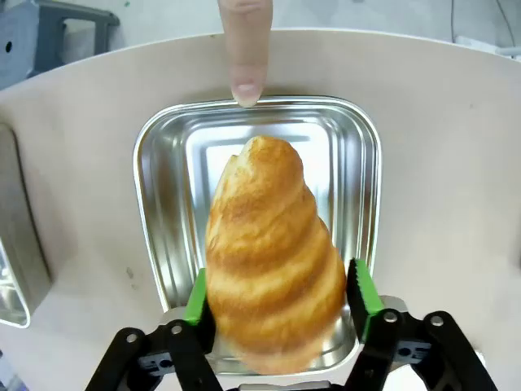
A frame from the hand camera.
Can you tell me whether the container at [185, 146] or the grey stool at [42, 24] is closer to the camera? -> The container
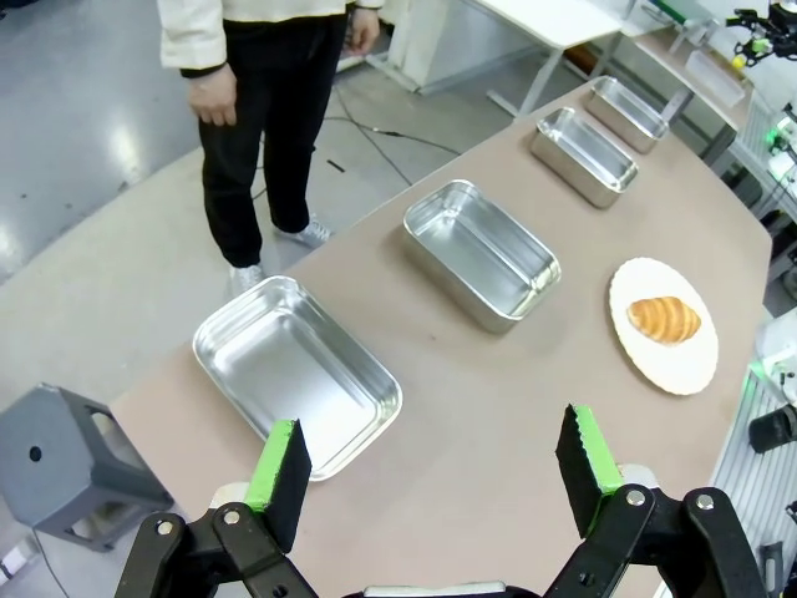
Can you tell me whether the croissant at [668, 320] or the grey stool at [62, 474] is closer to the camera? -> The croissant
